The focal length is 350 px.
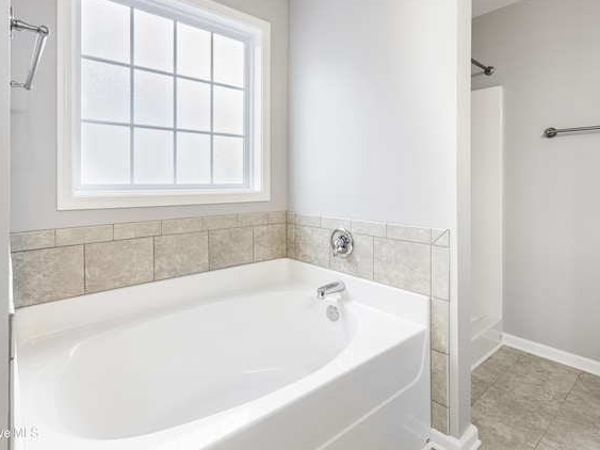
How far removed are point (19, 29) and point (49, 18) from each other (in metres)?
0.37

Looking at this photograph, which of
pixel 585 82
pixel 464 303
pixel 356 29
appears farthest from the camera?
pixel 585 82

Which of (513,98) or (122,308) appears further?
(513,98)

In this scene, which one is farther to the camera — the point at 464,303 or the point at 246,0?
the point at 246,0

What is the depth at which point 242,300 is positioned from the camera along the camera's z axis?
2002 millimetres

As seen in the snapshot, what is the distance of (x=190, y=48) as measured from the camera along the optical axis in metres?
2.06

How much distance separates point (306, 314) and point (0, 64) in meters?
1.83

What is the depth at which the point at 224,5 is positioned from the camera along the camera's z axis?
2.02m

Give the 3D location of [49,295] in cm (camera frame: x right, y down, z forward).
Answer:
(-112, 32, 151)

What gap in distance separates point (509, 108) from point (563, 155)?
1.64 feet

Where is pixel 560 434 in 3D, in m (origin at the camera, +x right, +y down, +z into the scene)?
(1.25, 1.01, 1.74)

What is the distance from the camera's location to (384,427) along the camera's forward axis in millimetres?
1398

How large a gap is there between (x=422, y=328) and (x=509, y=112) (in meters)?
1.90

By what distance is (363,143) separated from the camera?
192cm

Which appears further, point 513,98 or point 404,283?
point 513,98

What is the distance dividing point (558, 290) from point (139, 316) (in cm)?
269

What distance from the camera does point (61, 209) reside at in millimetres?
1525

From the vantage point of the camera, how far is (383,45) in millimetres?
1799

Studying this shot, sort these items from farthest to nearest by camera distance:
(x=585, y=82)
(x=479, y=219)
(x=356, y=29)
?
(x=479, y=219)
(x=585, y=82)
(x=356, y=29)

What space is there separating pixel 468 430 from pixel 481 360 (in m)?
0.91

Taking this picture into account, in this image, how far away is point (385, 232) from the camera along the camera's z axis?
185 cm

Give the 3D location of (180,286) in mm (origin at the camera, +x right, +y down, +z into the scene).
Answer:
(-670, 343, 1919)

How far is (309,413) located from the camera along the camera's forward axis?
1114 millimetres
